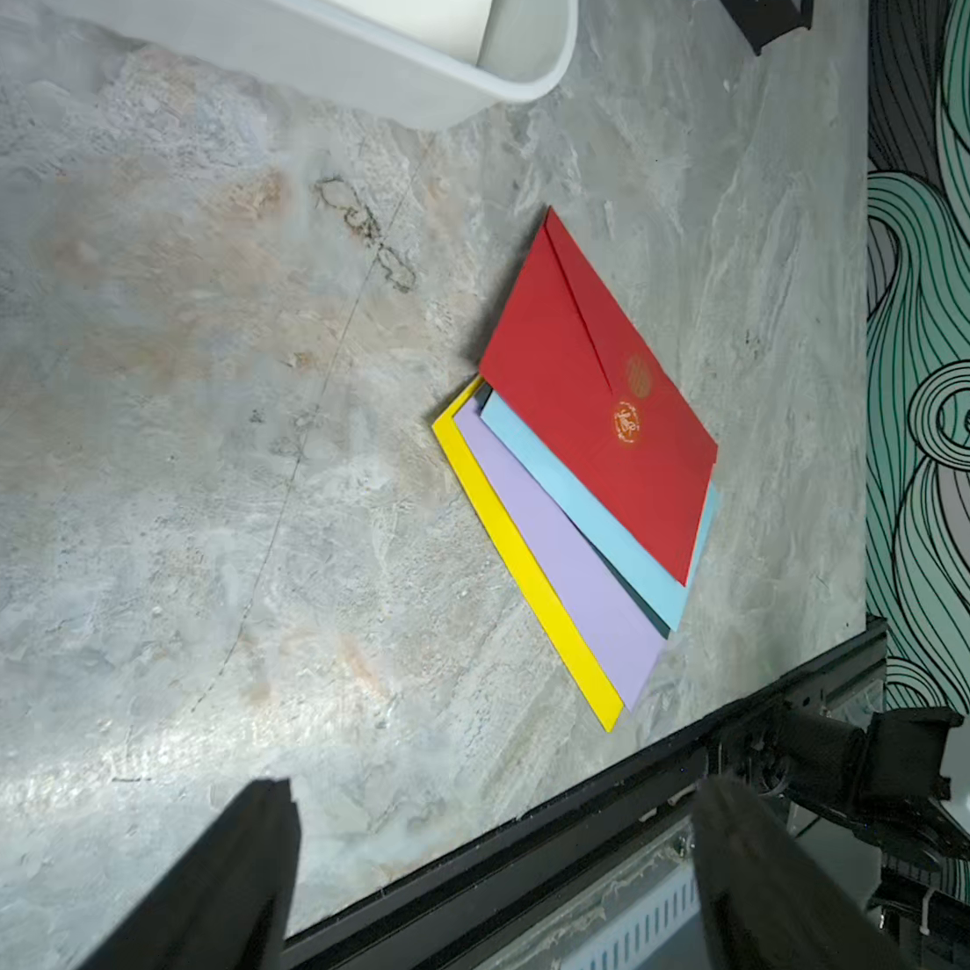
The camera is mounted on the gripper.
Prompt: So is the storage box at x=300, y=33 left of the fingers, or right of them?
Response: Left

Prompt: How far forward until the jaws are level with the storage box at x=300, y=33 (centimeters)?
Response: 16.4 centimetres

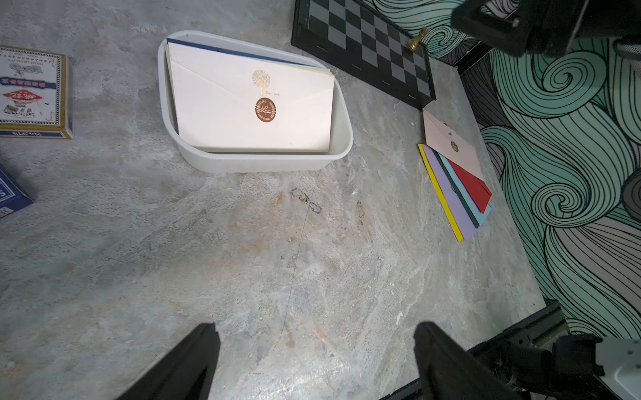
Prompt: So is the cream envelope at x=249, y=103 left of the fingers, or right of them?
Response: Left

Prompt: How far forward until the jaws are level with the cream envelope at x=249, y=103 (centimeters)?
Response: 25.6 centimetres

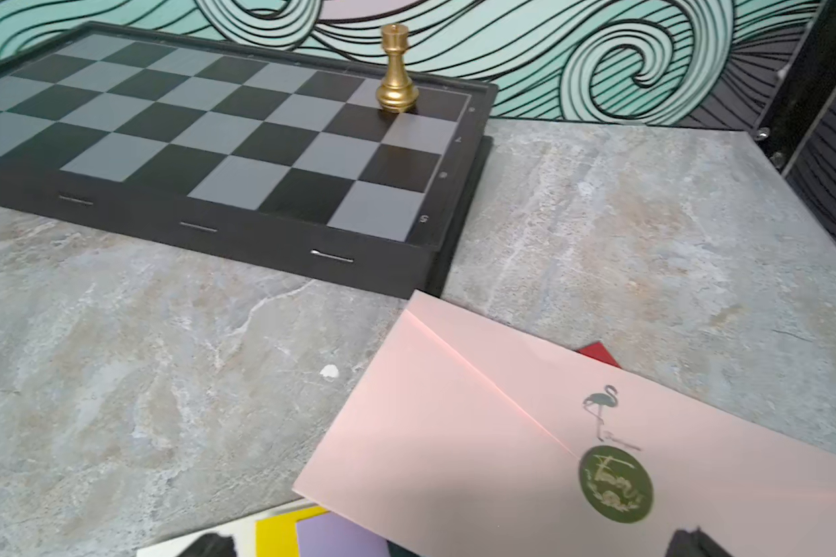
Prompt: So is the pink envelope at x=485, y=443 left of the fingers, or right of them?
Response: Right

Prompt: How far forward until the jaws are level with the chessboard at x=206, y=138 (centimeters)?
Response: 23.1 centimetres

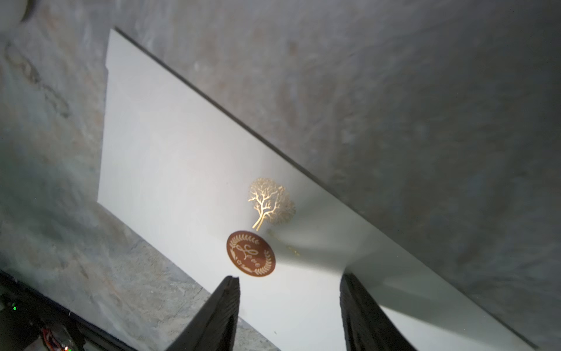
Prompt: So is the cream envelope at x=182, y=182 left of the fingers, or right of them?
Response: Left

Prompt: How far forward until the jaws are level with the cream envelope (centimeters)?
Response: 3.1 centimetres

